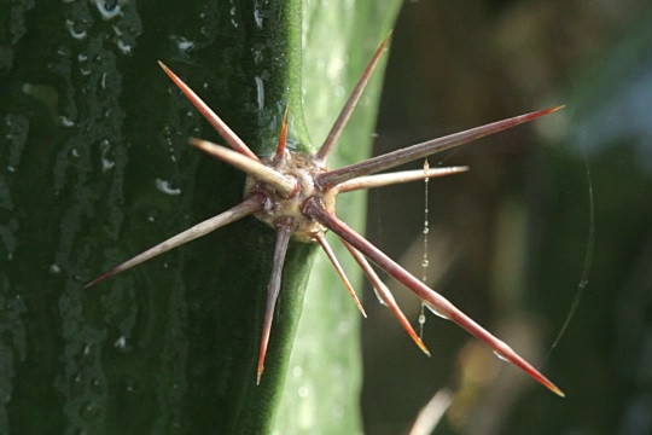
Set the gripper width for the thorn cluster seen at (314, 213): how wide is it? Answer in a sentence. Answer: That'd be about 1.2 in.
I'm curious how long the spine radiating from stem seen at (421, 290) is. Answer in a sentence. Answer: It's about 0.9 in long.
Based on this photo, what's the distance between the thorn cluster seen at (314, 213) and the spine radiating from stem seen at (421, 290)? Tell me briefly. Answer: approx 0.4 in
